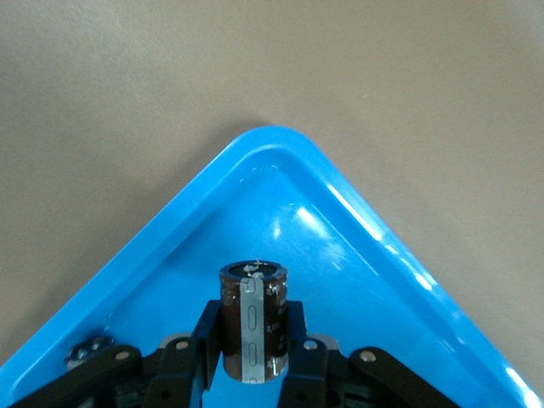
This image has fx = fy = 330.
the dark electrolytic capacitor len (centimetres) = 5.1
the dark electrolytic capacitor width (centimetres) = 2.6
